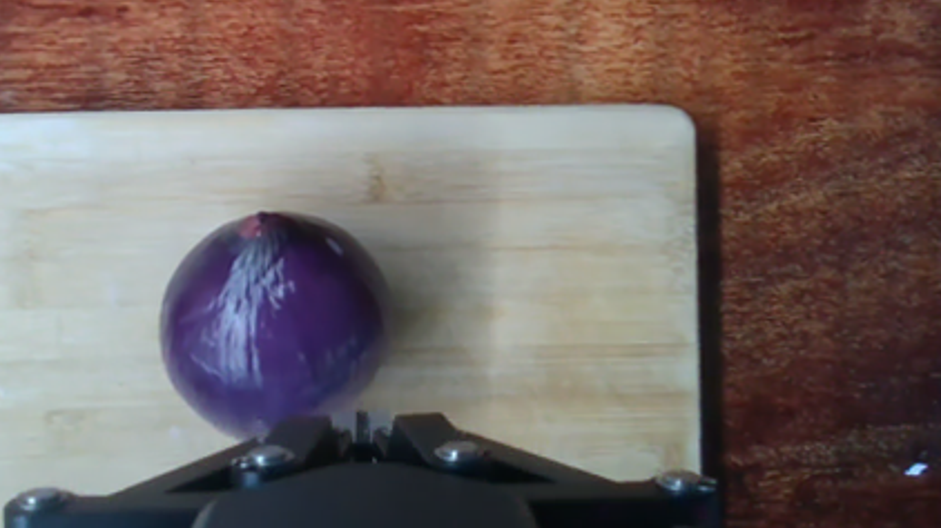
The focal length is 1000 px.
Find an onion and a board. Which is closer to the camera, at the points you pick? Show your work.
Onion: pixel (275, 317), depth ≈ 33.9 cm
Board: pixel (558, 252), depth ≈ 41.2 cm
Depths: 33.9 < 41.2
Closer to the camera: onion
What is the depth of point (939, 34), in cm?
43.4
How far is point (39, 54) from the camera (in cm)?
42.4
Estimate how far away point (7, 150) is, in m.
0.406
